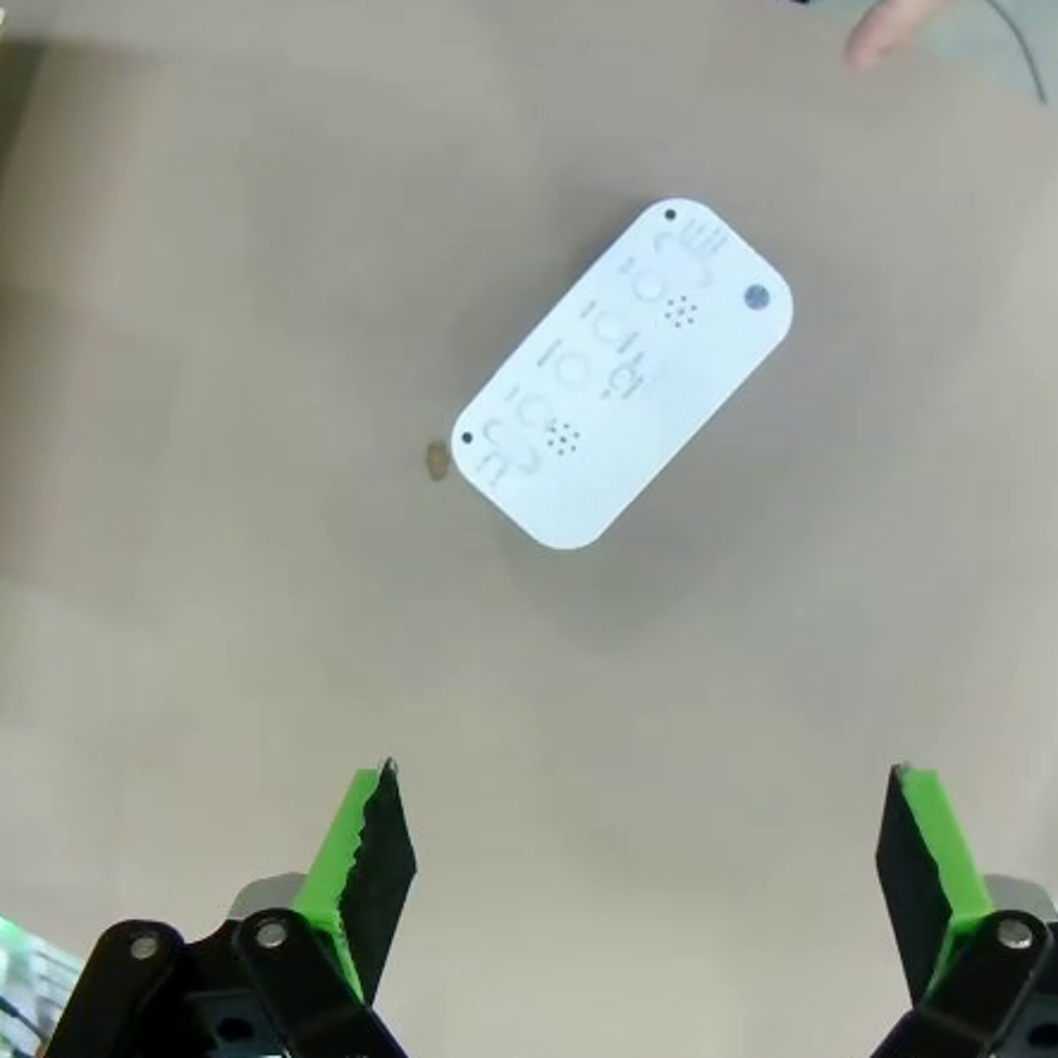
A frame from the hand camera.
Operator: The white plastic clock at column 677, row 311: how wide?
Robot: The estimated width of the white plastic clock at column 677, row 311 is 0.069 metres.
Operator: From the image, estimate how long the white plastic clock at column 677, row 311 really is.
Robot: The estimated length of the white plastic clock at column 677, row 311 is 0.134 metres.
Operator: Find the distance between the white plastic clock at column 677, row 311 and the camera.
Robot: The camera sees the white plastic clock at column 677, row 311 at a depth of 0.308 metres.
